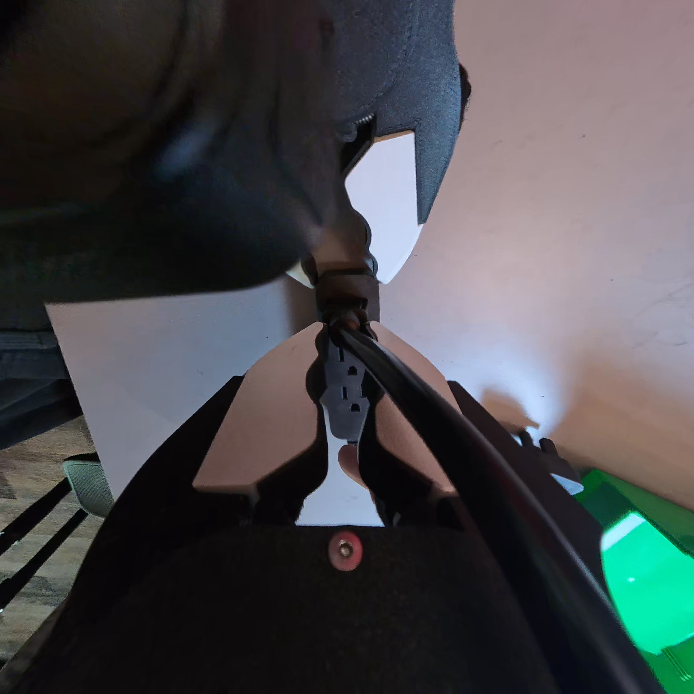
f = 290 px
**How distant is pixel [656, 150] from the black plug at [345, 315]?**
19.3 cm

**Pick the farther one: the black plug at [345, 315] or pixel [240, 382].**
the black plug at [345, 315]

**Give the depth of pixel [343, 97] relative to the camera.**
8.1 cm

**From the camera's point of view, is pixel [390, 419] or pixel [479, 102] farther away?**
pixel [479, 102]

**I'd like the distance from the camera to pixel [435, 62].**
7.8 cm

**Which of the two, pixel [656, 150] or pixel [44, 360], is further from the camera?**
pixel [44, 360]

